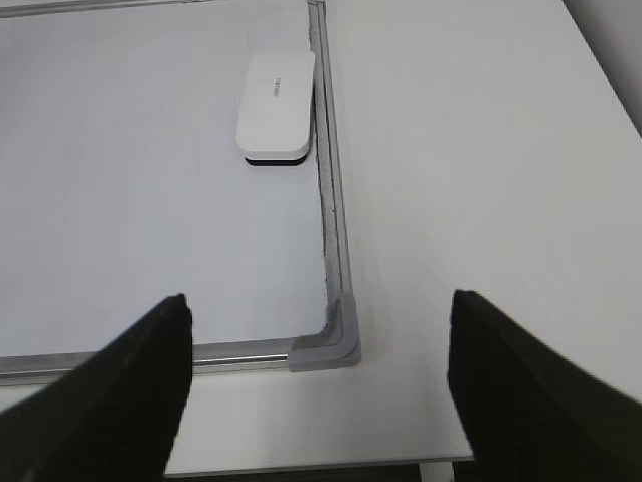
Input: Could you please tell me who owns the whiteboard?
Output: I'm sorry, but the photo doesn't show who owns it.
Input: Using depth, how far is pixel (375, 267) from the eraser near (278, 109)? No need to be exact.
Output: 183 mm.
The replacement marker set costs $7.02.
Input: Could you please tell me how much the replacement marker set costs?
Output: $7.02
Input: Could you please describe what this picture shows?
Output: A whiteboard with a grey frame lies on a white table, with a white, dark-bottomed block resting on it near the frame's edge, and dark gripper fingers show at the bottom of the view.
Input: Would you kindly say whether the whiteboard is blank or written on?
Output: The visible part of the whiteboard is blank.
